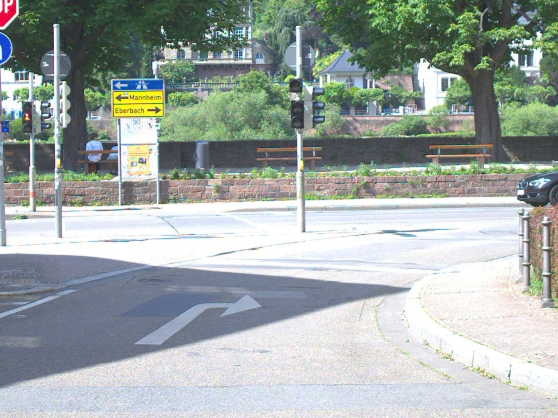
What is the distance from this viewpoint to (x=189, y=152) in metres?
51.2

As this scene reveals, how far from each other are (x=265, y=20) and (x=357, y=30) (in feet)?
28.2

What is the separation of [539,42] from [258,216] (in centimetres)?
2286

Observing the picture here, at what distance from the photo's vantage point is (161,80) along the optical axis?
140 ft

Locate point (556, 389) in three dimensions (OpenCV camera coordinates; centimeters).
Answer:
(194, 126, 1054)

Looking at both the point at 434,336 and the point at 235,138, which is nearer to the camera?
the point at 434,336

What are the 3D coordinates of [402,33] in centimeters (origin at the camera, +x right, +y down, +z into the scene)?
(409, -579, 4996)

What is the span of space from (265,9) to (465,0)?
7.07 m

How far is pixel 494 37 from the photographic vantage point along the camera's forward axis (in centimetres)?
4753

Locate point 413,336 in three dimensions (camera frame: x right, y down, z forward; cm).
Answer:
(130, 123, 1456)

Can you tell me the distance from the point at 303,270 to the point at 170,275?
2.25 m

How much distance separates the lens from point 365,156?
53.6 meters

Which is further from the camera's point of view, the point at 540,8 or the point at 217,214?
the point at 540,8

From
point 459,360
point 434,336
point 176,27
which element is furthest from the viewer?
point 176,27

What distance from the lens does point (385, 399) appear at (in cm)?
1032

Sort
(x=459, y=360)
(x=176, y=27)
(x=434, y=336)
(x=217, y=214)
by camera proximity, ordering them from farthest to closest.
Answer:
(x=176, y=27) > (x=217, y=214) > (x=434, y=336) > (x=459, y=360)

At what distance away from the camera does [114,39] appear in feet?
163

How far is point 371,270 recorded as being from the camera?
22.5 meters

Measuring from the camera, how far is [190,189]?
42.8 meters

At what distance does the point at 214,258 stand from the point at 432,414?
14.6 metres

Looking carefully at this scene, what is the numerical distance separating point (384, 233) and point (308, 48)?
3.98m

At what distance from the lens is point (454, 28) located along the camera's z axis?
4899 centimetres

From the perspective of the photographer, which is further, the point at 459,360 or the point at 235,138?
the point at 235,138
